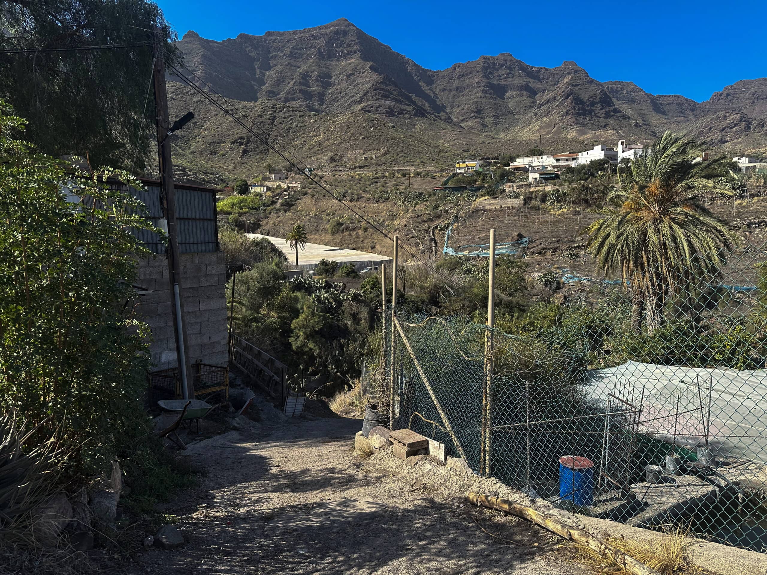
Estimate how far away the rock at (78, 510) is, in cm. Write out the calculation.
Edges: (82, 488), (80, 531)
Actual span: about 34.2 cm
Apparent span = sqrt((82 - 80)^2 + (531 - 488)^2) = 43 px
Focal length: about 500 px
Distance = focal length * actual span / apparent span = 500 * 34.2 / 43 = 397.7 cm
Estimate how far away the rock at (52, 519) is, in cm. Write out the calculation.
Edges: (64, 493), (37, 540)
Actual span: about 39.1 cm
Apparent span = sqrt((64 - 37)^2 + (540 - 493)^2) = 54 px
Distance = focal length * actual span / apparent span = 500 * 39.1 / 54 = 362.0 cm
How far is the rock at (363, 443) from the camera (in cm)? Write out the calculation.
Edges: (360, 430), (360, 455)
Actual span: about 34.9 cm
Apparent span = 455 - 430 = 25 px
Distance = focal length * actual span / apparent span = 500 * 34.9 / 25 = 698.0 cm
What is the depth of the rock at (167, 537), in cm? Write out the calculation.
Edges: (153, 537), (183, 537)
Actual span: about 24.7 cm
Apparent span = 183 - 153 = 30 px
Distance = focal length * actual span / apparent span = 500 * 24.7 / 30 = 411.7 cm
